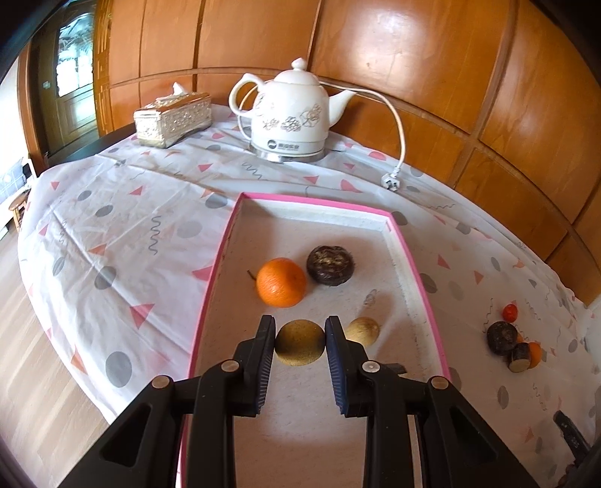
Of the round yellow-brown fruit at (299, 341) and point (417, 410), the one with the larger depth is the round yellow-brown fruit at (299, 341).
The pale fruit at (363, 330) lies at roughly 165 millimetres from the camera.
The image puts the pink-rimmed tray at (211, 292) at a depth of 168 millimetres.
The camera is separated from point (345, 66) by 348 millimetres.
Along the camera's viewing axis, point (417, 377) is 164 millimetres out.
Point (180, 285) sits 194 millimetres from the camera.
